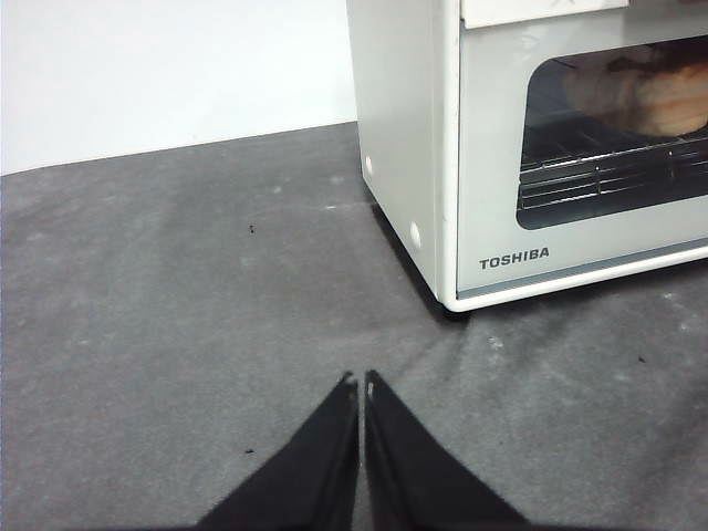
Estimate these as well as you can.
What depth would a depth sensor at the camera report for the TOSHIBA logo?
The depth is 28.3 cm.
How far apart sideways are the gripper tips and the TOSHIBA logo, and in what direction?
About 9.8 cm right.
